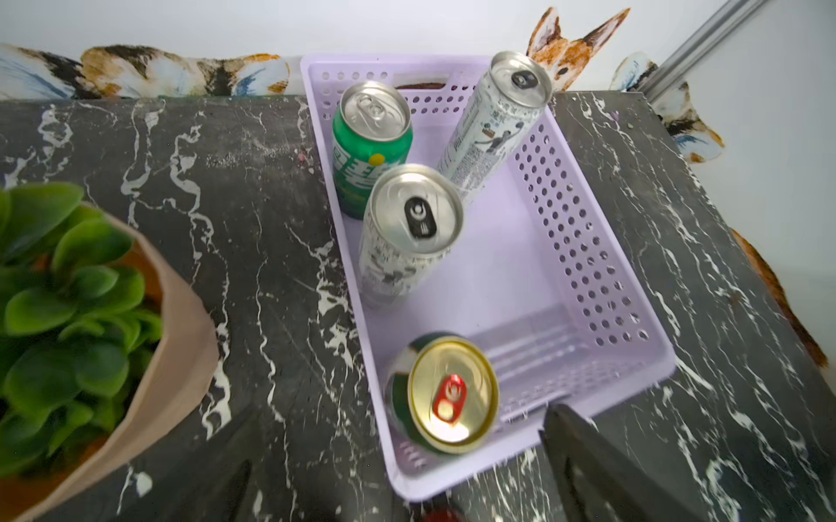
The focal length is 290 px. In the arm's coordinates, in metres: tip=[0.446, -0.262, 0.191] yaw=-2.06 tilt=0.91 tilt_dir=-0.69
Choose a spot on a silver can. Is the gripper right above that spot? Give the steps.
Silver can: at (512, 93)
Where the gripper would land: (370, 407)
Error right in the image ≈ 0.087 m
Error up in the image ≈ 0.200 m
Image right, in the arm's axes = (cos(yaw), sin(yaw)) = (cos(-2.06), sin(-2.06)) = (-0.470, -0.883)
Image up, in the arm's axes = (-sin(yaw), cos(yaw)) = (0.883, -0.470)
Move = error right × image right + error up × image up = 0.087 × (-0.470, -0.883) + 0.200 × (0.883, -0.470) = (0.136, -0.171) m
Goal = tip + move = (0.446, -0.262) + (0.136, -0.171) = (0.582, -0.433) m
Length of the move = √(0.136² + (-0.171)²) = 0.218 m
Lined up (within 0.02 m)? 0.218 ≥ 0.02, so no
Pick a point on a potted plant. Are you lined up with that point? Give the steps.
Potted plant: at (88, 283)
Where the gripper would land: (370, 407)
Error right in the image ≈ -0.121 m
Error up in the image ≈ 0.044 m
Image right, in the arm's axes = (cos(yaw), sin(yaw)) = (cos(-2.06), sin(-2.06)) = (-0.470, -0.883)
Image up, in the arm's axes = (-sin(yaw), cos(yaw)) = (0.883, -0.470)
Move = error right × image right + error up × image up = -0.121 × (-0.470, -0.883) + 0.044 × (0.883, -0.470) = (0.096, 0.086) m
Goal = tip + move = (0.446, -0.262) + (0.096, 0.086) = (0.542, -0.176) m
Length of the move = √(0.096² + 0.086²) = 0.129 m
Lined up (within 0.02 m)? 0.129 ≥ 0.02, so no
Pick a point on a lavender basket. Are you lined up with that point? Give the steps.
Lavender basket: at (535, 287)
Where the gripper would land: (370, 407)
Error right in the image ≈ 0.192 m
Error up in the image ≈ 0.110 m
Image right, in the arm's axes = (cos(yaw), sin(yaw)) = (cos(-2.06), sin(-2.06)) = (-0.470, -0.883)
Image up, in the arm's axes = (-sin(yaw), cos(yaw)) = (0.883, -0.470)
Move = error right × image right + error up × image up = 0.192 × (-0.470, -0.883) + 0.110 × (0.883, -0.470) = (0.007, -0.221) m
Goal = tip + move = (0.446, -0.262) + (0.007, -0.221) = (0.453, -0.483) m
Length of the move = √(0.007² + (-0.221)²) = 0.221 m
Lined up (within 0.02 m)? 0.221 ≥ 0.02, so no
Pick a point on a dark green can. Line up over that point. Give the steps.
Dark green can: at (372, 122)
Where the gripper would land: (370, 407)
Error right in the image ≈ -0.013 m
Error up in the image ≈ 0.181 m
Image right, in the arm's axes = (cos(yaw), sin(yaw)) = (cos(-2.06), sin(-2.06)) = (-0.470, -0.883)
Image up, in the arm's axes = (-sin(yaw), cos(yaw)) = (0.883, -0.470)
Move = error right × image right + error up × image up = -0.013 × (-0.470, -0.883) + 0.181 × (0.883, -0.470) = (0.166, -0.074) m
Goal = tip + move = (0.446, -0.262) + (0.166, -0.074) = (0.612, -0.336) m
Length of the move = √(0.166² + (-0.074)²) = 0.182 m
Lined up before moving (within 0.02 m)? 0.182 ≥ 0.02, so no
